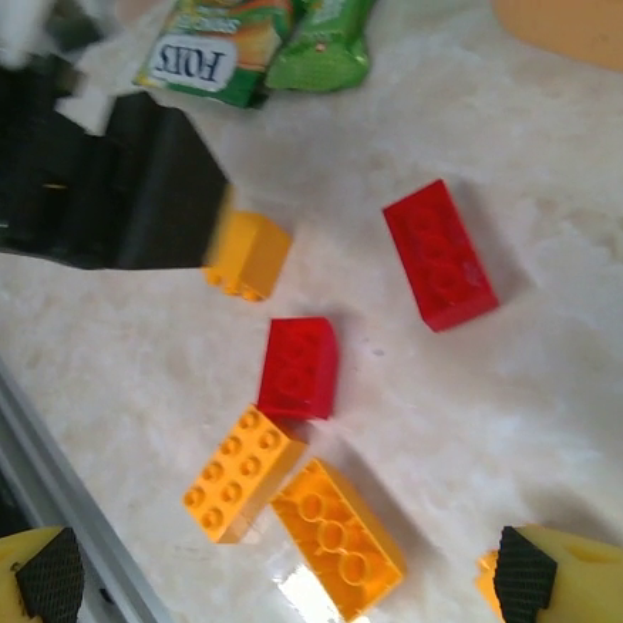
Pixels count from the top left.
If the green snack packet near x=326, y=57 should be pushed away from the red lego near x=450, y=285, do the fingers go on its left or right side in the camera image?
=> Right.
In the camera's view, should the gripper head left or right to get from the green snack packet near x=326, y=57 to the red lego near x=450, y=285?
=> Right.
